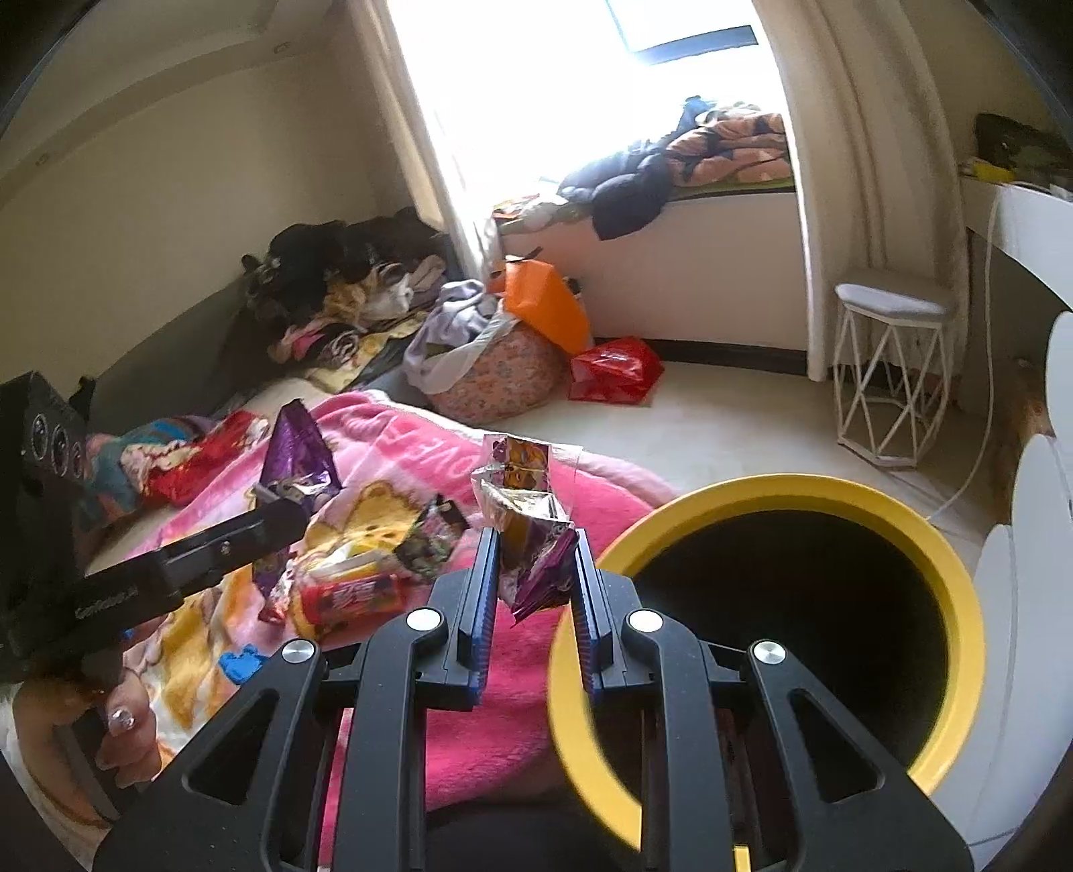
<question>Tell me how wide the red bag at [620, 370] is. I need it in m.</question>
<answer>0.36 metres</answer>
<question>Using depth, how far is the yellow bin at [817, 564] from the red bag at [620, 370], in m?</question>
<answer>1.27 metres</answer>
